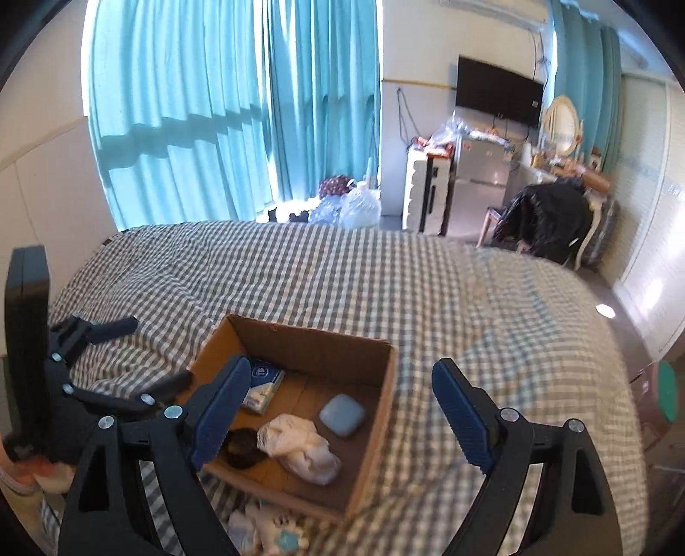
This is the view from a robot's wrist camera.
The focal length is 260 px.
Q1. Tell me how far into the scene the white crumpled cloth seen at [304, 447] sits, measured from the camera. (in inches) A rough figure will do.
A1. Depth: 10in.

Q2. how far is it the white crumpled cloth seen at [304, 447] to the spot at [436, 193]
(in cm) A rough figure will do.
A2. It's about 172cm.

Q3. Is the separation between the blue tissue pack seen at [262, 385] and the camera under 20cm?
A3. No.

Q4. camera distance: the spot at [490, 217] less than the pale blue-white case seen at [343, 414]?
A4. No.

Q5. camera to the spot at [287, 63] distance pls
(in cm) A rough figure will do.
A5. Its depth is about 153cm.

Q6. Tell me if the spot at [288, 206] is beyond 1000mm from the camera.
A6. Yes.

